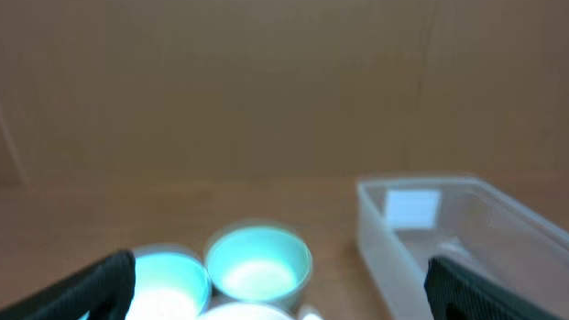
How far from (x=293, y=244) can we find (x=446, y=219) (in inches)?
9.57

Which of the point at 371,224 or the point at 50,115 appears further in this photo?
the point at 50,115

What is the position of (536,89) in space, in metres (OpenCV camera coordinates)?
(0.558, -0.156, 0.656)

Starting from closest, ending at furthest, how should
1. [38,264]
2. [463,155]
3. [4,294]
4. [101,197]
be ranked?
1. [4,294]
2. [38,264]
3. [101,197]
4. [463,155]

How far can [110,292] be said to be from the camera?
3.21 inches

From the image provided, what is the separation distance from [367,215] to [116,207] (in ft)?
1.409

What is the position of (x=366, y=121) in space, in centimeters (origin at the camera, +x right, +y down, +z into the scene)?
(17.5, -8.2, 63.2)

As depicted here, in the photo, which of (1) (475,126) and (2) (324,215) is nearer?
(2) (324,215)

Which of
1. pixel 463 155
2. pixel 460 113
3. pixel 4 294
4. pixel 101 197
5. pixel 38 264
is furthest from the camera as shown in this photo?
pixel 463 155

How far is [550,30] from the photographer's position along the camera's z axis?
23.94 inches

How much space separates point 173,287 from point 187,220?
6.14 inches

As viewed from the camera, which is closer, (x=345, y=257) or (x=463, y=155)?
(x=345, y=257)

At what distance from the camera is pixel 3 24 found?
0.480 metres

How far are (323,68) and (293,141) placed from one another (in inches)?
6.25

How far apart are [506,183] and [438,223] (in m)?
0.300

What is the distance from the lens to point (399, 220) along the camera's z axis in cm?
43.6

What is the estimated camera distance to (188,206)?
53.0 cm

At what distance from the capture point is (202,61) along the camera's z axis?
54.4cm

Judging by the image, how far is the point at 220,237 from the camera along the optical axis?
0.448m

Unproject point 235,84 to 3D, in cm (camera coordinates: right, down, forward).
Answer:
(-9.4, -14.3, 56.6)

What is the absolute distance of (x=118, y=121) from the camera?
56.5 cm

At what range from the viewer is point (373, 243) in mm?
364

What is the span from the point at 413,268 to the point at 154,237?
0.364 m
